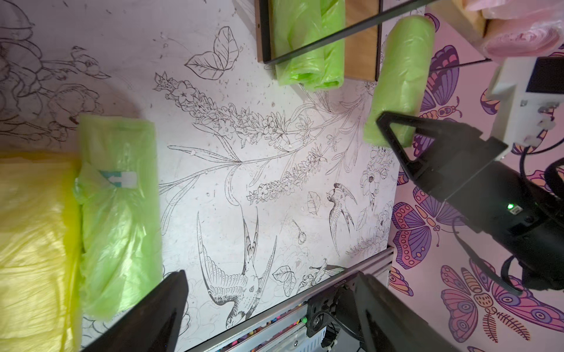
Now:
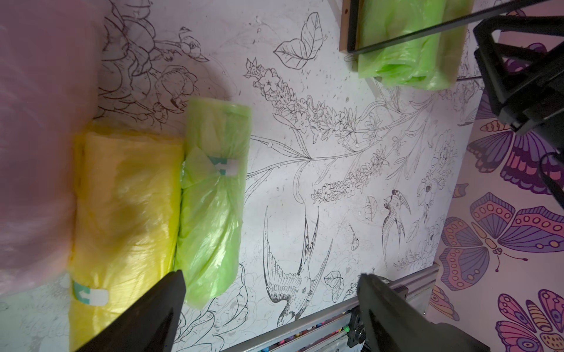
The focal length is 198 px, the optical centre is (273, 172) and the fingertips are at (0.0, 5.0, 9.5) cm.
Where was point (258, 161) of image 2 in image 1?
[181, 169]
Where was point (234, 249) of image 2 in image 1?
[147, 257]
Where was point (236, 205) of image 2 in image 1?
[140, 214]
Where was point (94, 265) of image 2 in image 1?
out of view
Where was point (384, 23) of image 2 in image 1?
[287, 37]
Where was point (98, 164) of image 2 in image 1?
out of view
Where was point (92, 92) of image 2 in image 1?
out of view
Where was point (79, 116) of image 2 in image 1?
out of view
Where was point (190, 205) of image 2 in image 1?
[88, 219]
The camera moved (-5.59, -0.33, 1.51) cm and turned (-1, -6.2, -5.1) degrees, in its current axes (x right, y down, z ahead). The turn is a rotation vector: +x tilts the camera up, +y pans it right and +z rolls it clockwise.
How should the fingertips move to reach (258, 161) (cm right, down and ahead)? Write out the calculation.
Match in image 1: (181, 169)
Lens distortion: small
With the camera's turn undone = (181, 169) rotated by (1, 6.2, 5.1) degrees = (207, 159)
Disparity in x = 207 − 258 = -51 px
Pixels from centre = 207 − 273 = -66 px
Depth = (focal length × move right − pixels from centre × move ahead) / disparity = (198 × (-5.59) − (-66) × 1.51) / (-51) = (-1106.82 − (-99.66)) / (-51) = -1007.16 / (-51) = 19.7 cm
Right of the camera = (x − centre x) × depth / focal length = (258 − 273) × 19.7 / 198 = -1.5 cm
Down from the camera = (y − centre y) × depth / focal length = (161 − 172) × 19.7 / 198 = -1.1 cm
From the fingertips = (right, down, depth) − fingertips = (-1.5, -1.1, 19.7) − (0.0, 5.0, 9.5) = (-1.5, -6.1, 10.2) cm
Between the fingers? no
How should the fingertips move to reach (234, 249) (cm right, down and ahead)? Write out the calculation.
Match in image 1: (147, 257)
Lens distortion: small
With the camera's turn undone = (147, 257) rotated by (1, 6.2, 5.1) degrees = (170, 238)
Disparity in x = 170 − 234 = -64 px
Pixels from centre = 170 − 273 = -103 px
Depth = (focal length × move right − pixels from centre × move ahead) / disparity = (198 × (-5.59) − (-103) × 1.51) / (-64) = (-1106.82 − (-155.53)) / (-64) = -951.29 / (-64) = 14.9 cm
Right of the camera ≈ -2.9 cm
Down from the camera ≈ 5.4 cm
From the fingertips = (right, down, depth) − fingertips = (-2.9, 5.4, 14.9) − (0.0, 5.0, 9.5) = (-2.9, 0.4, 5.4) cm
Between the fingers? no
